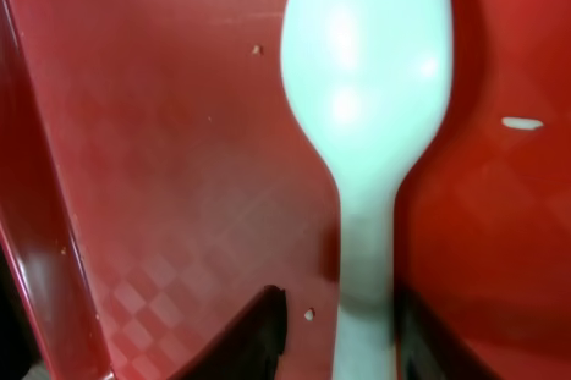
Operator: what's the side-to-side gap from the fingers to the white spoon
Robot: right by 0.005 meters
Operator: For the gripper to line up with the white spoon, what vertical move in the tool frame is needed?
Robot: up by 0.060 meters
